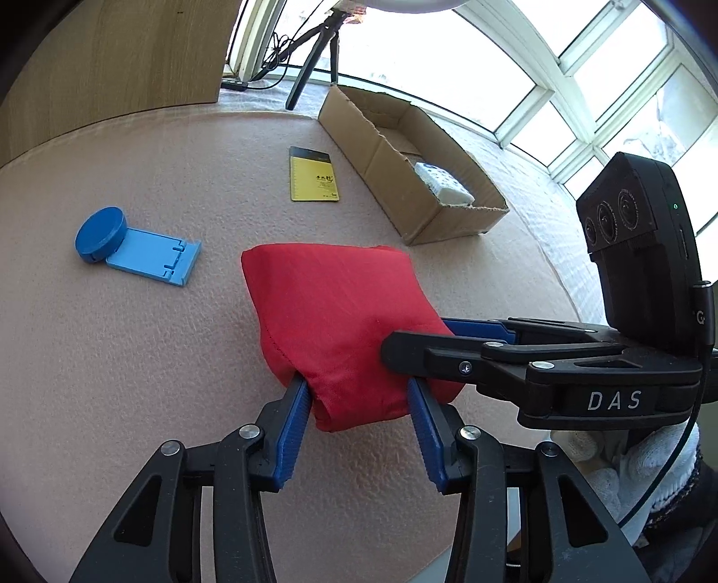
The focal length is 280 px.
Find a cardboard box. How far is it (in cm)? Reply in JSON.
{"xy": [375, 146], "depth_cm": 29.0}
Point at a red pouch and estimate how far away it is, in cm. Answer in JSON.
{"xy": [327, 304], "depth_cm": 12.2}
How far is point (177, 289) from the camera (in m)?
0.179
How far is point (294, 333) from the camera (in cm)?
11.7
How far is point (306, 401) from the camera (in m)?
0.105
